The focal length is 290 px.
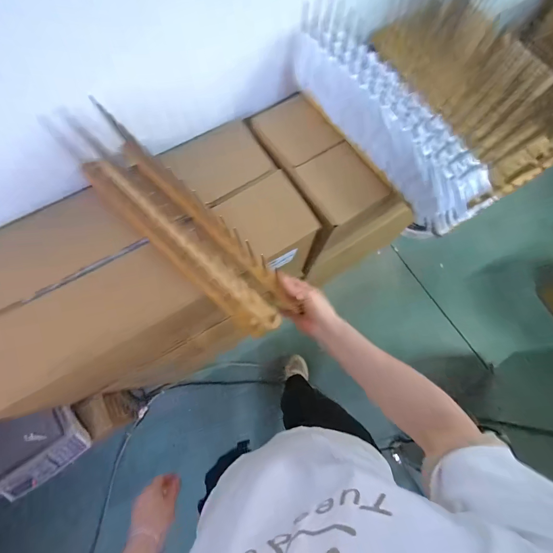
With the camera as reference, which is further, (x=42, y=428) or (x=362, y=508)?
(x=42, y=428)

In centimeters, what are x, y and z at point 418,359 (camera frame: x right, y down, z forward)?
(73.9, 42.8, 150.0)

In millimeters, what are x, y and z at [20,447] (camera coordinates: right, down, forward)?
(-813, 543, 908)

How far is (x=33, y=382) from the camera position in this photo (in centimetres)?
57.2

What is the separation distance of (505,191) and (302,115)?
1.458ft

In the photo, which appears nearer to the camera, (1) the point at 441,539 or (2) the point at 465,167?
(1) the point at 441,539

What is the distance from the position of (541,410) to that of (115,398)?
5.300 feet

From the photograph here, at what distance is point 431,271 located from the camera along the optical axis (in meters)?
1.426

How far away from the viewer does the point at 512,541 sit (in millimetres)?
188

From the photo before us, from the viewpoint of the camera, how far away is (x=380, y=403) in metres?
0.401

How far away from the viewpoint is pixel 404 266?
1.468 m

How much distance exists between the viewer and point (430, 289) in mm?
1434

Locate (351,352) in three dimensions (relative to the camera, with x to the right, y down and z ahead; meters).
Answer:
(0.113, 0.114, 0.434)

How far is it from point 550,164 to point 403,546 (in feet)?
2.527

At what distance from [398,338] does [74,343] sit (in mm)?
1454

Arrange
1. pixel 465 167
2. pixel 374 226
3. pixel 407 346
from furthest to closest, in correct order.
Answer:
pixel 407 346 > pixel 374 226 > pixel 465 167

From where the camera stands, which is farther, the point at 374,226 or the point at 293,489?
the point at 374,226

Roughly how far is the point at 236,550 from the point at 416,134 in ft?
1.990

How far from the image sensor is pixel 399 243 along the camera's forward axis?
1.460m

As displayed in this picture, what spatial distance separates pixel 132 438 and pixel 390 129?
4.464 ft

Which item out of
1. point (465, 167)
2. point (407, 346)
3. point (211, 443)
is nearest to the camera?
point (465, 167)

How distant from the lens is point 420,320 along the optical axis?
4.811 ft

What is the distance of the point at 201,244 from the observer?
1.785 feet
